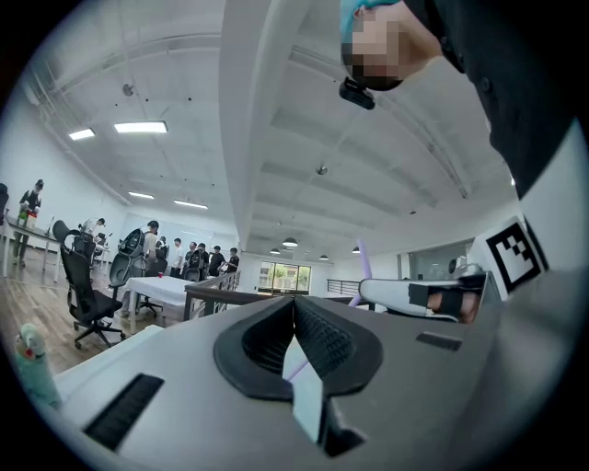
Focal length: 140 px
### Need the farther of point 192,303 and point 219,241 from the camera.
Point 219,241

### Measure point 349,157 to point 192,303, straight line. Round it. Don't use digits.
Three hundred thirty-seven centimetres

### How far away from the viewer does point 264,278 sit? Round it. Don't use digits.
Five hundred ninety-four centimetres

